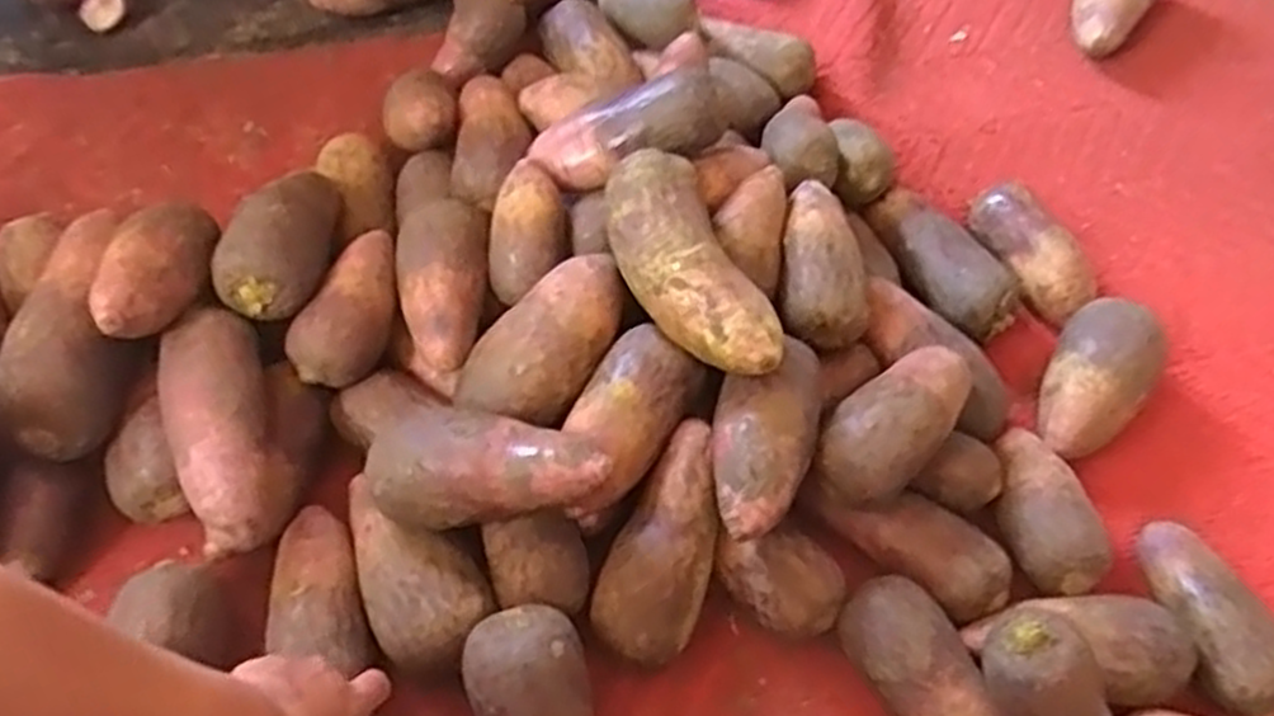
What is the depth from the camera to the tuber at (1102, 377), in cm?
82.8
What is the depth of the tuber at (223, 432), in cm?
71.1
